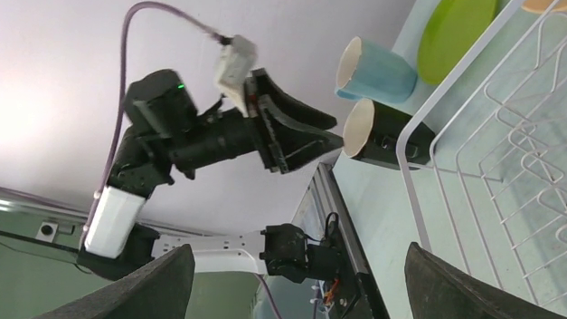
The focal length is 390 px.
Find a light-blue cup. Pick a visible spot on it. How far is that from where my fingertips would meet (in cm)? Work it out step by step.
Where the fingertips would meet: at (298, 252), depth ~ 14.9 cm
Light-blue cup: at (377, 76), depth ~ 59.8 cm
Forward = object depth - fingertip depth = 59.8 - 14.9 = 44.9 cm
Right of the fingertips ~ 11.7 cm
Down from the fingertips ~ -21.8 cm
Total distance = sqrt(forward**2 + right**2 + down**2) = sqrt(44.9**2 + 11.7**2 + (-21.8)**2) = 51.3 cm
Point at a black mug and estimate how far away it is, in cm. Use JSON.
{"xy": [374, 123], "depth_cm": 49.1}
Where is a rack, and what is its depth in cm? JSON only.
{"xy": [559, 226], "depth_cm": 34.7}
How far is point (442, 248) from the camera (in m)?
0.48
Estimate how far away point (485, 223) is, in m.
0.43
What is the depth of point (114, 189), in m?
0.50
